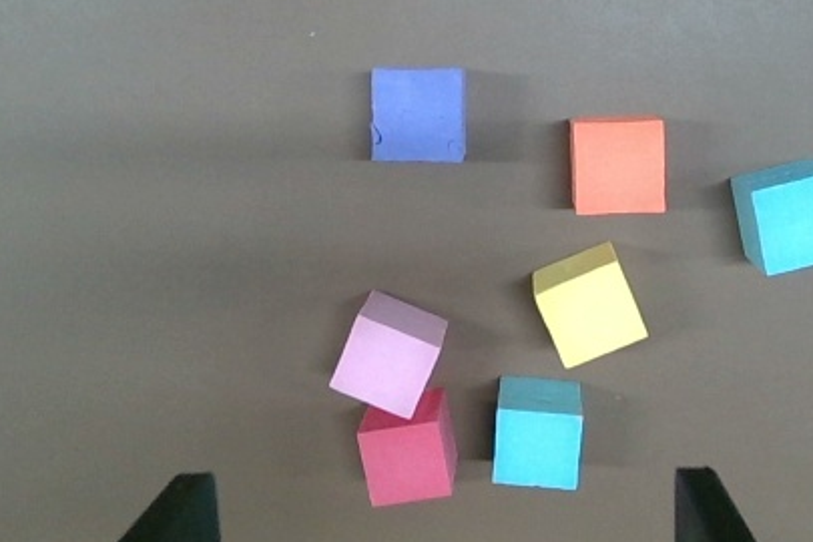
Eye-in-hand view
### Someone told to hand over the left one of the orange block at pixel <619, 151> and the pink block at pixel <408, 454>, as seen in this photo, gives the orange block at pixel <619, 151>. Was that wrong?
yes

### Would denying that the pink block at pixel <408, 454> is to the right of the orange block at pixel <619, 151> be a mistake?
no

### If the photo is cropped starting at the lower edge, would the orange block at pixel <619, 151> be removed before the pink block at pixel <408, 454>?
no

